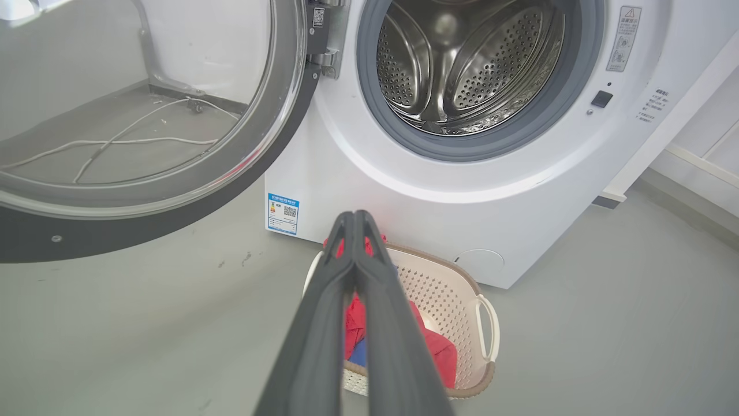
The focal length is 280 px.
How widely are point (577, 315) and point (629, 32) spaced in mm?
660

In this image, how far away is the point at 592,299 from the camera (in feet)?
2.499

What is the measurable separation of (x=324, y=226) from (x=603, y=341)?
733 mm

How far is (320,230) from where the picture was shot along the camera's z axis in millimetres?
643

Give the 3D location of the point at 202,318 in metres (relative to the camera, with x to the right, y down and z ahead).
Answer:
(-0.307, 0.221, 0.524)

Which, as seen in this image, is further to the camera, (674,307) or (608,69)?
(674,307)

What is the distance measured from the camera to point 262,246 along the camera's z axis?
2.202 ft

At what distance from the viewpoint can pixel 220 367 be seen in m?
0.469

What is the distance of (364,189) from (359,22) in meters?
0.282

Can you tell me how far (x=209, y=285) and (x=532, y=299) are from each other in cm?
76.9

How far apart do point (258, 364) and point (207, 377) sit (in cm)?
8.1

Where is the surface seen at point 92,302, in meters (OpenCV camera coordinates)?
(-0.509, 0.189, 0.502)

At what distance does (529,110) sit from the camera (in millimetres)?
461

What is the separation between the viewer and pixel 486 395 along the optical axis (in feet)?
1.705

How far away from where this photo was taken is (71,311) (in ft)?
1.581

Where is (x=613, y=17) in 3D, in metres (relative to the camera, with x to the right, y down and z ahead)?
(0.326, -0.241, 0.350)

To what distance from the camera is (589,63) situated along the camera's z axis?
0.388 metres

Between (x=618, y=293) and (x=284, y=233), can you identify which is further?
(x=618, y=293)

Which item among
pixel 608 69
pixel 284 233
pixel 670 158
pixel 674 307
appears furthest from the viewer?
pixel 670 158

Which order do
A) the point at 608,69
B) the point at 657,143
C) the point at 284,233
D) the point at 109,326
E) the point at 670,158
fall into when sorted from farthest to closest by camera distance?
the point at 670,158 > the point at 657,143 > the point at 284,233 > the point at 109,326 > the point at 608,69

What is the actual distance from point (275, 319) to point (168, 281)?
23.4cm

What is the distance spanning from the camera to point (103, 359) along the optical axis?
440 millimetres

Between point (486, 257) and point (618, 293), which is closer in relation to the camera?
point (486, 257)
